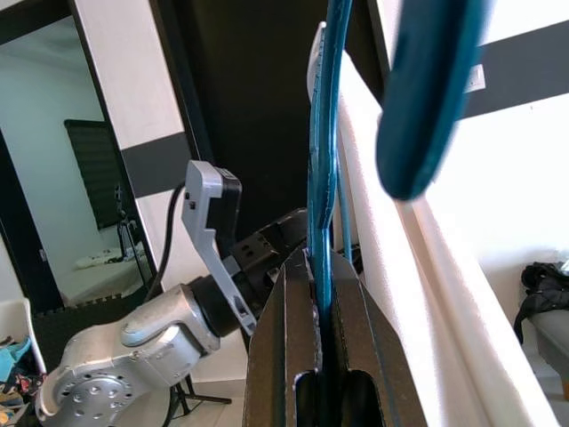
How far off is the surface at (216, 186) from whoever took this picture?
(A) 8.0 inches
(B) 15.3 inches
A
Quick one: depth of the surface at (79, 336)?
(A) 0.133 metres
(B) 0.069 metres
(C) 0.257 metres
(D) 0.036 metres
C
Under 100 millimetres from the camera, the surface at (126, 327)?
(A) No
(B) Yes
A
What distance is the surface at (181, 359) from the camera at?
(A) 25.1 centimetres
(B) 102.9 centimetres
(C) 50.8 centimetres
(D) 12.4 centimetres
A
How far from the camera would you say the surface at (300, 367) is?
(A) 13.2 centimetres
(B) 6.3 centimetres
B
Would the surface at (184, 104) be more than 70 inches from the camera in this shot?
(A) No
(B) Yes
A
